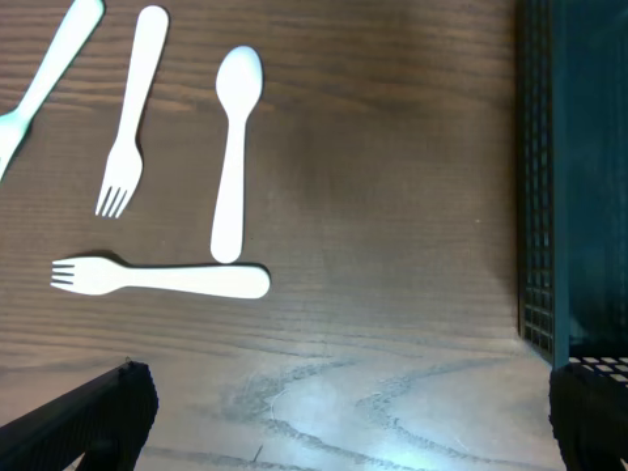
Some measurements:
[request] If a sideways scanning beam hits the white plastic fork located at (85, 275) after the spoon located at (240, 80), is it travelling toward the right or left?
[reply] left
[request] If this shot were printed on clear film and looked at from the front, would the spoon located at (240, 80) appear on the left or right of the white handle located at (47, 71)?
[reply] right
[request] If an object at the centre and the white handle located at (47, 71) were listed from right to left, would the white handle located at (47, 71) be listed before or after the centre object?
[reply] after
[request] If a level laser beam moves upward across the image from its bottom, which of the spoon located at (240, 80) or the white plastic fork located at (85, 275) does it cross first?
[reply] the white plastic fork
